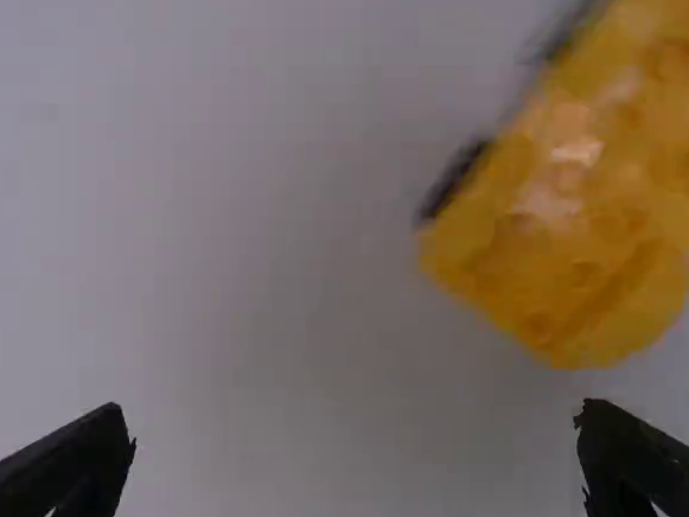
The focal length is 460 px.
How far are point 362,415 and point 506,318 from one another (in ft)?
0.215

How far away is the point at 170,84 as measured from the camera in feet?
0.504

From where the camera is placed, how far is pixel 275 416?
6.75 inches

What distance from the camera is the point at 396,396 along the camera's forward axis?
6.34 inches

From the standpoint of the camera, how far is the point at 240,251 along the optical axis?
0.161 metres

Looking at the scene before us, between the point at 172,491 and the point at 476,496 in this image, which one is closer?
the point at 476,496

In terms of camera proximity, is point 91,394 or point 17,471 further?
point 91,394

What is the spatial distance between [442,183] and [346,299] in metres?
0.050

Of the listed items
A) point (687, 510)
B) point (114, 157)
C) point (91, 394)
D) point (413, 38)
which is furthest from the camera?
point (91, 394)

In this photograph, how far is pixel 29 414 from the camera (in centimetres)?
19.3

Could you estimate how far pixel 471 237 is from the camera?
129 mm

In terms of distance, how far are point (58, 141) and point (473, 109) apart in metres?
0.143

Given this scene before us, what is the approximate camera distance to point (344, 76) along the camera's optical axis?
0.143 m

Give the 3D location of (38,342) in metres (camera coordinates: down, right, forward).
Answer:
(0.033, -0.122, 0.184)

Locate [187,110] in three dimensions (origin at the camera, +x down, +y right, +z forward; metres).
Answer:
(-0.049, -0.052, 0.154)

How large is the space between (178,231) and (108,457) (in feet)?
0.297

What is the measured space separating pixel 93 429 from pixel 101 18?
0.445 ft

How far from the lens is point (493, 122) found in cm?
13.8

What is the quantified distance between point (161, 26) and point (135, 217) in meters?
0.064

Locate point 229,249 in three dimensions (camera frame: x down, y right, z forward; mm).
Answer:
(-3, -40, 161)

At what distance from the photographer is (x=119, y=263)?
17.1cm

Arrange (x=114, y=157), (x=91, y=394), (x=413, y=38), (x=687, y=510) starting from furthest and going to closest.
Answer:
(x=91, y=394)
(x=114, y=157)
(x=413, y=38)
(x=687, y=510)

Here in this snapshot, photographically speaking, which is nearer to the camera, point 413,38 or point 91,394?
point 413,38
